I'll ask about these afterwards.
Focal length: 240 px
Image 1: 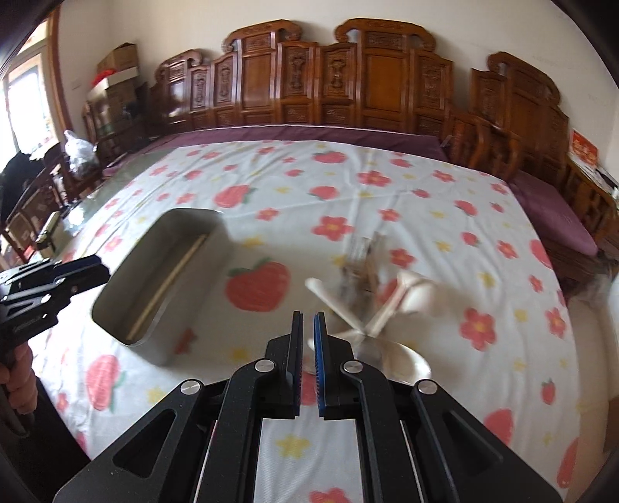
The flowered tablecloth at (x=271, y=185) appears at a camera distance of 445mm.
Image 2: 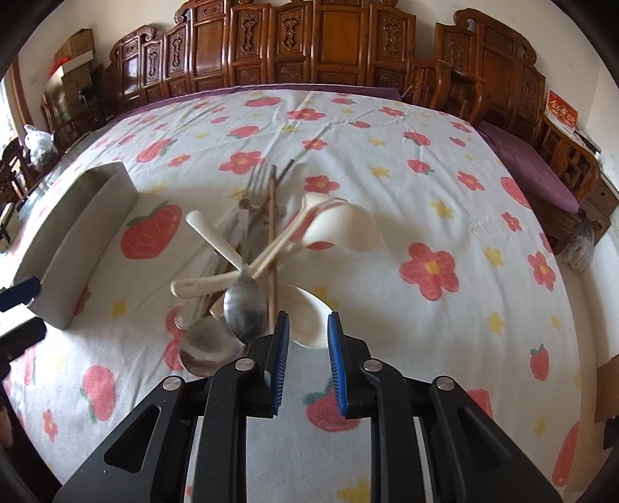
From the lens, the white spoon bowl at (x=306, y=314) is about 155mm away.
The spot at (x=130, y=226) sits 216mm from the camera.
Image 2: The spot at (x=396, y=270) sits 180mm from the camera.
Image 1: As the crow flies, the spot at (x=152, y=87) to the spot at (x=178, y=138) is 731mm.
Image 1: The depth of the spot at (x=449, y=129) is 857mm.
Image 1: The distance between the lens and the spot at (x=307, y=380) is 203mm.
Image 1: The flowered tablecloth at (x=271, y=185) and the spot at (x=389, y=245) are 258mm apart.
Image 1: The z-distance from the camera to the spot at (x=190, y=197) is 447mm.
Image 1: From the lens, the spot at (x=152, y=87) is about 1221mm away.
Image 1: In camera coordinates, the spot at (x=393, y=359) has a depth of 203mm.
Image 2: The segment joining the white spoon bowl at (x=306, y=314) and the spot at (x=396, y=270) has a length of 80mm.
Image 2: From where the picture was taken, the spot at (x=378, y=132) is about 325mm away.
